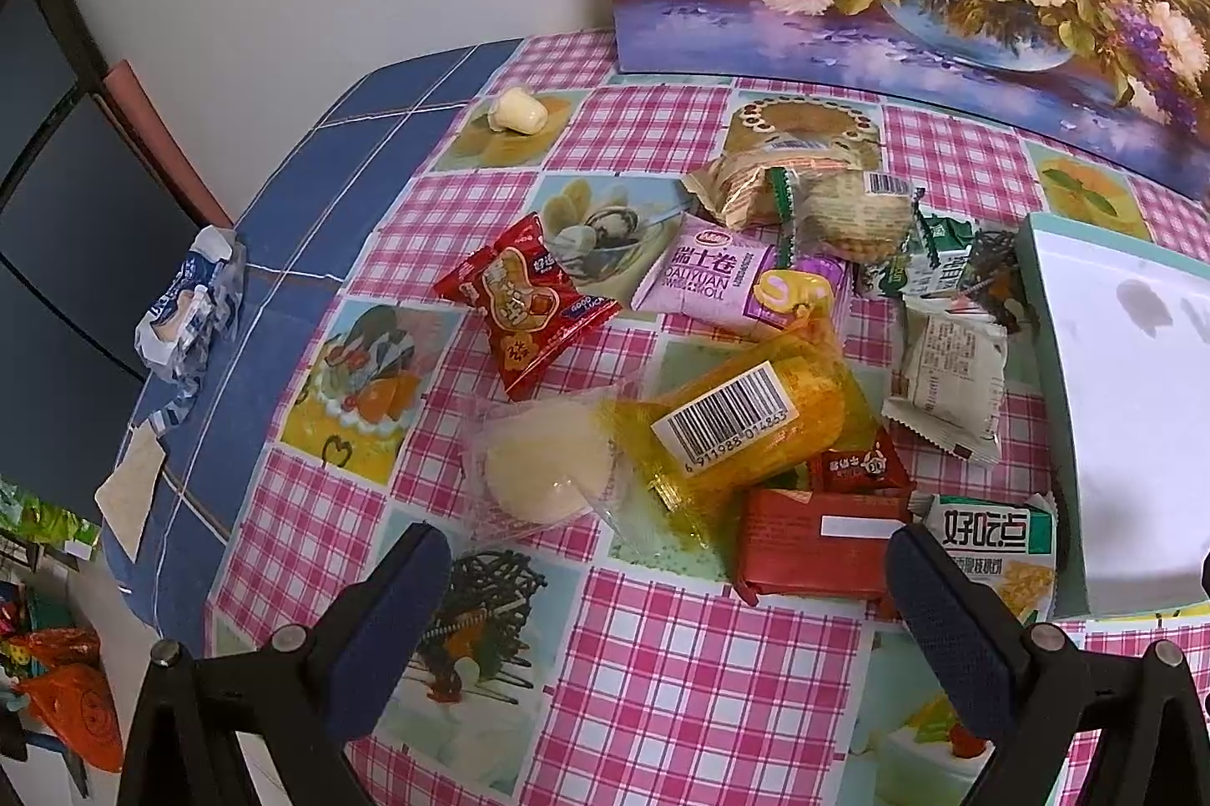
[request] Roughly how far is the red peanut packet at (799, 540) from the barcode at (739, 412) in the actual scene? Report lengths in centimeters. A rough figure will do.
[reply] 6cm.
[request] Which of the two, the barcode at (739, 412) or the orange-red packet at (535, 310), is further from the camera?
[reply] The orange-red packet.
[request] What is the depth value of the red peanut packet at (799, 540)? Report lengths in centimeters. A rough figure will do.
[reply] 19cm.
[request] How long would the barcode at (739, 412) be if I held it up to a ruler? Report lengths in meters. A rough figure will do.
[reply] 0.05m.
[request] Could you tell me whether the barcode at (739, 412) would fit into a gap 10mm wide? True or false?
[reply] False.
